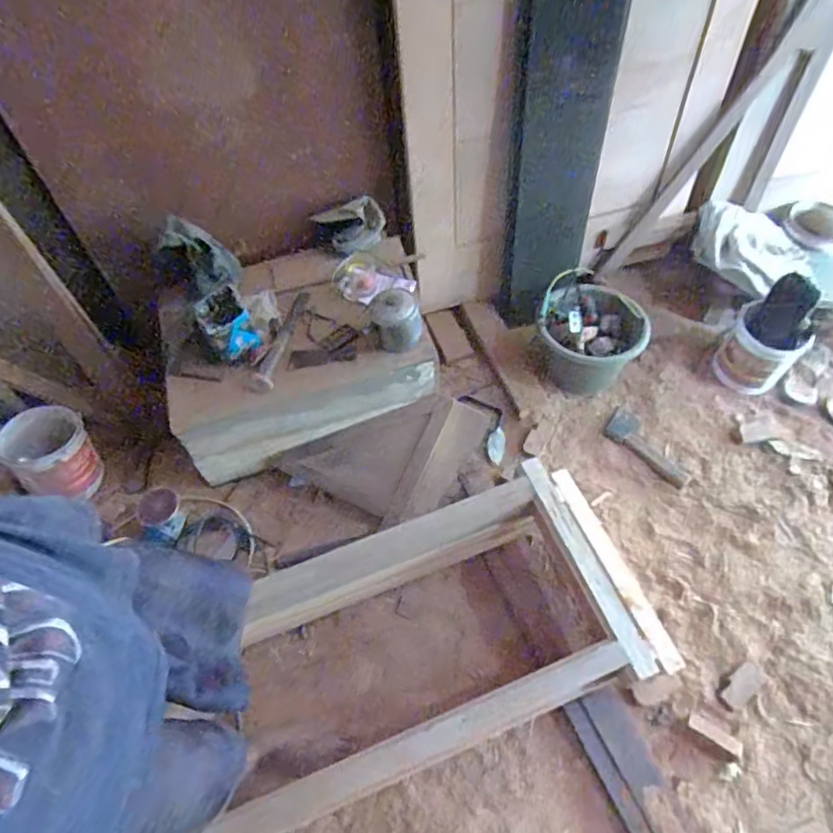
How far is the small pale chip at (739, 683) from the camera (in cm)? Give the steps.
Edge pixels: (760, 667), (725, 705)
Actual span ~ 11.6 cm
Span in pixels = sqrt((760 - 725)**2 + (705 - 667)**2) = 52 px
Focal length ~ 590 px
Depth = focal length * actual span / span in pixels = 590 * 11.6 / 52 = 131.6 cm
